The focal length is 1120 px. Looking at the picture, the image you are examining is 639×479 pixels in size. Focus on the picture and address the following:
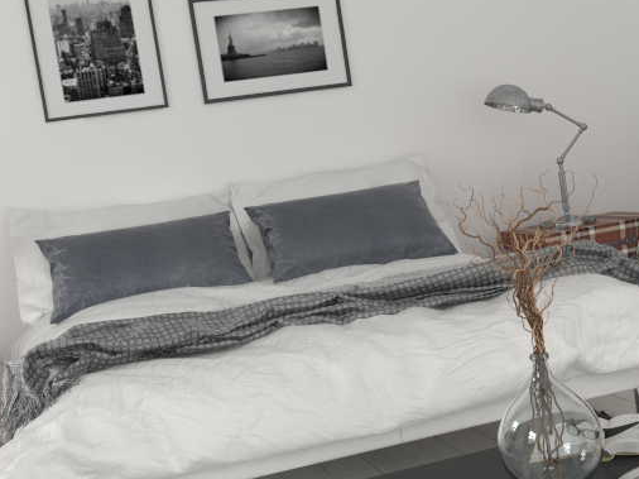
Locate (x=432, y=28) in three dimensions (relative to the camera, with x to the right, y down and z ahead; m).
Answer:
(0.56, -1.05, 5.56)

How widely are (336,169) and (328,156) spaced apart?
0.18m

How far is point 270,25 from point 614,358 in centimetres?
275

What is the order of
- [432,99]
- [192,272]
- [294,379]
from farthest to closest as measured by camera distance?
[432,99]
[192,272]
[294,379]

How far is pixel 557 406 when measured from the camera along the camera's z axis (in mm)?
2138

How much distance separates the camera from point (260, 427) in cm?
298

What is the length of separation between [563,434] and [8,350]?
330 cm

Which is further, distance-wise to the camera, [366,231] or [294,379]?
[366,231]

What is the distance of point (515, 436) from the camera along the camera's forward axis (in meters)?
2.15

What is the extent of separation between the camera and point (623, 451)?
2.35 meters

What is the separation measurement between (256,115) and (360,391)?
2522mm

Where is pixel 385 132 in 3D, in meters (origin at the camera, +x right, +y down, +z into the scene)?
(0.33, -0.53, 5.52)

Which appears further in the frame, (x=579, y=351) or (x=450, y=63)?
(x=450, y=63)

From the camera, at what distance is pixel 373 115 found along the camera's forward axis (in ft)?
18.0

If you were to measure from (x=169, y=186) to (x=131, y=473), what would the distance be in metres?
2.51

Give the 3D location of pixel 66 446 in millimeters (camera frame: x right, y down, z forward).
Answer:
(-633, 521, 2873)

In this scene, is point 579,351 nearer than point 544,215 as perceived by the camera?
Yes

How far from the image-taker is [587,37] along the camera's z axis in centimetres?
577

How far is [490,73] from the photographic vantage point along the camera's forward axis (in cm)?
565

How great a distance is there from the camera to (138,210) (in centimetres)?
498

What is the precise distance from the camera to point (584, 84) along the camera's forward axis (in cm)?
578

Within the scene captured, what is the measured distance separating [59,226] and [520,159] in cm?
231

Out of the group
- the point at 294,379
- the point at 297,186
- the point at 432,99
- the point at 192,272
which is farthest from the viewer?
the point at 432,99
